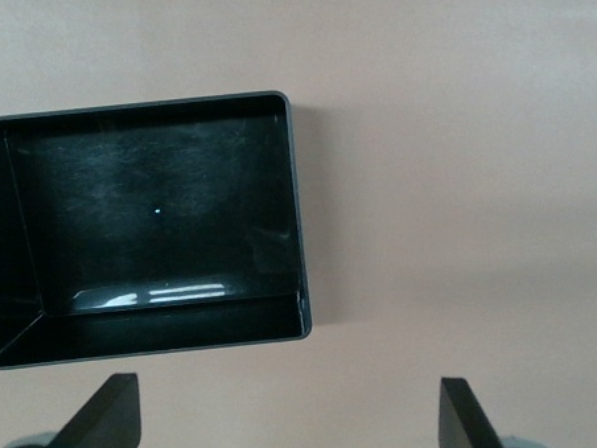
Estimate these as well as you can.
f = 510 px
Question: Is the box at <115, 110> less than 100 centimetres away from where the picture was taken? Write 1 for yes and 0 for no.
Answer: 1

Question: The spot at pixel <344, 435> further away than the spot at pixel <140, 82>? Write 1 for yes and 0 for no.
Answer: 1

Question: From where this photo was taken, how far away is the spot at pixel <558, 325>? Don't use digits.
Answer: sixty centimetres

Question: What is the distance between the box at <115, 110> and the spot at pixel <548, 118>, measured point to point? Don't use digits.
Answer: forty-five centimetres

